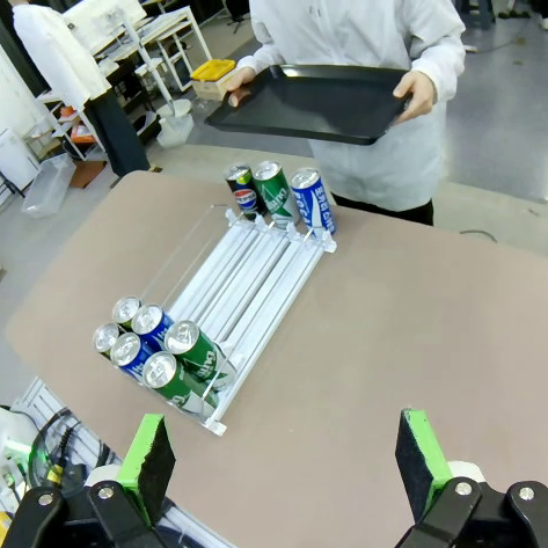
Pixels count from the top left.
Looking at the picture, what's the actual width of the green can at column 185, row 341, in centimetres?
5.1 cm

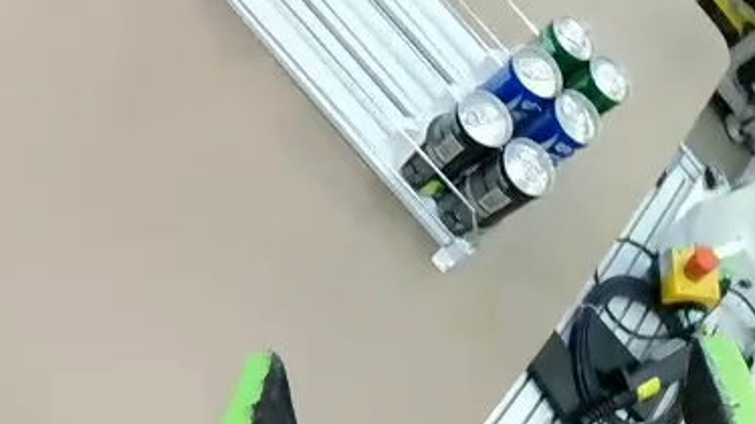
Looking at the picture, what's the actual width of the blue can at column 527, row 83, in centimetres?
5.7 cm

